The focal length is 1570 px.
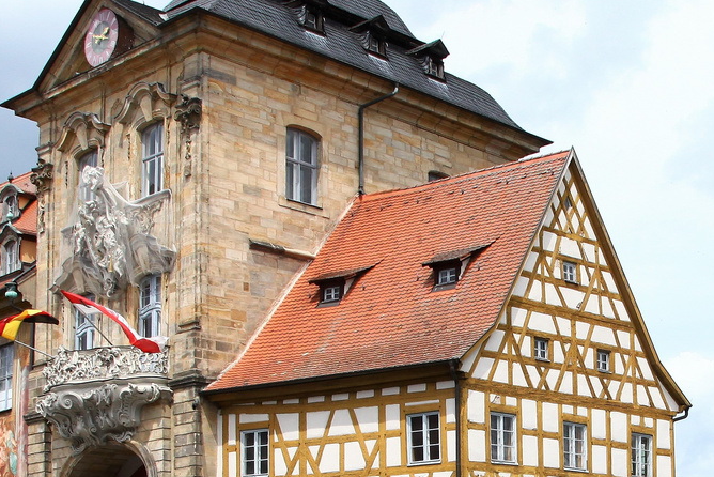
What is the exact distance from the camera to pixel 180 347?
918 inches

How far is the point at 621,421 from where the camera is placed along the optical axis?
23.9 meters

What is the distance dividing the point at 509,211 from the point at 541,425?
3238 mm

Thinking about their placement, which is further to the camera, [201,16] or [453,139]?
[453,139]

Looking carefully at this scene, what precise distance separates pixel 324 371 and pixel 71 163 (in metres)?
6.85

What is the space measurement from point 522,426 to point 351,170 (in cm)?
611

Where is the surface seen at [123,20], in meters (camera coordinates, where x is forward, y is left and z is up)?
(25.21, 3.72, 3.45)

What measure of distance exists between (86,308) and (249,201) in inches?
126

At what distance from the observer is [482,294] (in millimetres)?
21883

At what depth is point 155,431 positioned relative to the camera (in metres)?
23.2

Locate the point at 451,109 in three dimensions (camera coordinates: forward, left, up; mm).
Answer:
(27537, -1643, 2232)

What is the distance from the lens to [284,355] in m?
23.0

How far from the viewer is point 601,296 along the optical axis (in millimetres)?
24070

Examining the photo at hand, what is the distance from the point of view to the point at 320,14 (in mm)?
26683

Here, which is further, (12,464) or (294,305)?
(12,464)

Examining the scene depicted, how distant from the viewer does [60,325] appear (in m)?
25.7

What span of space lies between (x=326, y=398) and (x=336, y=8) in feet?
26.0

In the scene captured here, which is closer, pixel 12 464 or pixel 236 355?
pixel 236 355

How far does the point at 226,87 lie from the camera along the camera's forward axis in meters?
24.3

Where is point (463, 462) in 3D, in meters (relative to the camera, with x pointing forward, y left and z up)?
(20.75, -1.41, -2.97)

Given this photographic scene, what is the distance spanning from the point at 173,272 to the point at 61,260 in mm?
2901
